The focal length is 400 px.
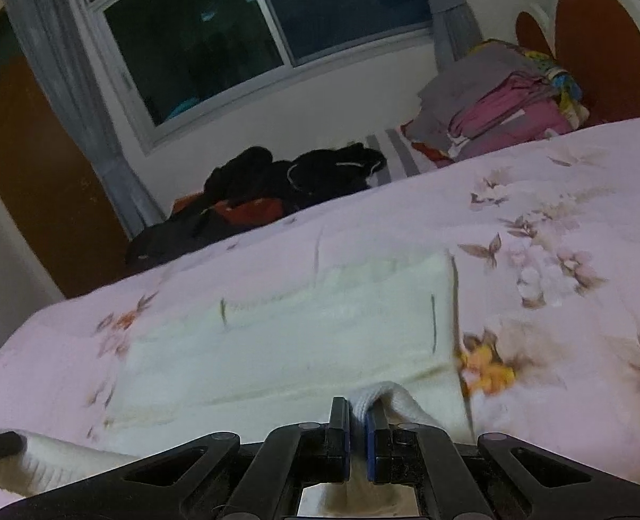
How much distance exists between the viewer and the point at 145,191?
2073 millimetres

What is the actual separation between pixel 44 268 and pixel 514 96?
2.925m

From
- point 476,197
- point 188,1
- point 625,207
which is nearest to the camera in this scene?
point 625,207

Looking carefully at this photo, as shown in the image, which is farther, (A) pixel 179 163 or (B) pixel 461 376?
(A) pixel 179 163

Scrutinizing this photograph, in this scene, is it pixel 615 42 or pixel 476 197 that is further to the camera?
pixel 615 42

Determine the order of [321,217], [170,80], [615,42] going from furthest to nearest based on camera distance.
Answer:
1. [170,80]
2. [615,42]
3. [321,217]

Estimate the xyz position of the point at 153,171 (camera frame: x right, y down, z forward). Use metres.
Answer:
(-0.936, -0.514, 2.058)

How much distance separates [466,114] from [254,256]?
3.480 feet

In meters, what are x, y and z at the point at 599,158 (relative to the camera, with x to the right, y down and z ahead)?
(0.402, -0.166, 0.464)

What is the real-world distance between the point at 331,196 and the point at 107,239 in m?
1.646

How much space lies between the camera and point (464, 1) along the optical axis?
1530 millimetres

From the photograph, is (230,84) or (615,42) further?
(230,84)

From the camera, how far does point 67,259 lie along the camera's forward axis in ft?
7.522

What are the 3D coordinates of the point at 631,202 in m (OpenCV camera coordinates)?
(0.366, -0.083, 0.362)

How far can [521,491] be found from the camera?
0.056 meters

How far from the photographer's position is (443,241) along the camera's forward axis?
446mm

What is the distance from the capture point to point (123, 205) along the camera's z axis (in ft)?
6.510

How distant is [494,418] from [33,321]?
1015 millimetres

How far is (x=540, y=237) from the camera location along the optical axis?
14.91 inches

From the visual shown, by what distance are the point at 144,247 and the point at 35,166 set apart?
1454 mm

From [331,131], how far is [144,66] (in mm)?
1108

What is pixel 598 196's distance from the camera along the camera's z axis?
39.5cm

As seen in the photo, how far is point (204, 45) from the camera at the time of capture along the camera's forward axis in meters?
1.795
